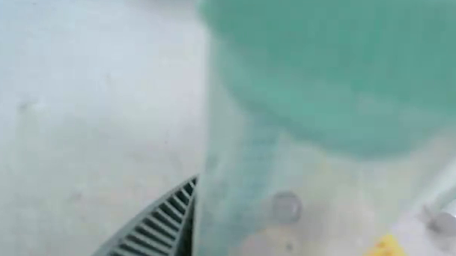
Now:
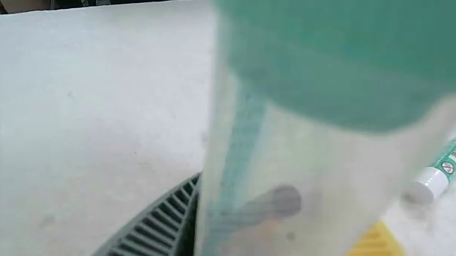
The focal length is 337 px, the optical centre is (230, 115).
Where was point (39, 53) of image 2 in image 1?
[80, 32]
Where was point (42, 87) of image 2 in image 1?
[80, 66]
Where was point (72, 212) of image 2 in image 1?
[99, 192]
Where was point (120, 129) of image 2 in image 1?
[152, 117]
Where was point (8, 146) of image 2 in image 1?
[43, 119]
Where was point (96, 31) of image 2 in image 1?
[137, 17]
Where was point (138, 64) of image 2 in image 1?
[175, 55]
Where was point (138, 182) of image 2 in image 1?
[165, 171]
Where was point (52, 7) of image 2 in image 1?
out of view
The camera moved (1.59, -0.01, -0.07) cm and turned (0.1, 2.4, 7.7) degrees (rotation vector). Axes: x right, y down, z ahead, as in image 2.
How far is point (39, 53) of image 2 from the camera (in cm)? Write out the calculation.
In image 1: (80, 32)
Lens distortion: small
With the camera's turn undone = (80, 32) rotated by (-0.1, -2.4, -7.7) degrees = (53, 53)
Shift in x = 53 - 39 = 14 px
Pixels from centre = 53 - 230 = -177 px
Depth = (focal length * move right - pixels from centre * move ahead) / shift = (337 * 1.59 - (-177) * (-0.07)) / 14 = (535.83 - 12.39) / 14 = 523.44 / 14 = 37.4 cm
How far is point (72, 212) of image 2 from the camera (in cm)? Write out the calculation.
In image 1: (99, 192)
Lens distortion: small
With the camera's turn undone = (99, 192) rotated by (-0.1, -2.4, -7.7) degrees = (94, 212)
Shift in x = 94 - 72 = 22 px
Pixels from centre = 94 - 230 = -136 px
Depth = (focal length * move right - pixels from centre * move ahead) / shift = (337 * 1.59 - (-136) * (-0.07)) / 22 = (535.83 - 9.52) / 22 = 526.31 / 22 = 23.9 cm
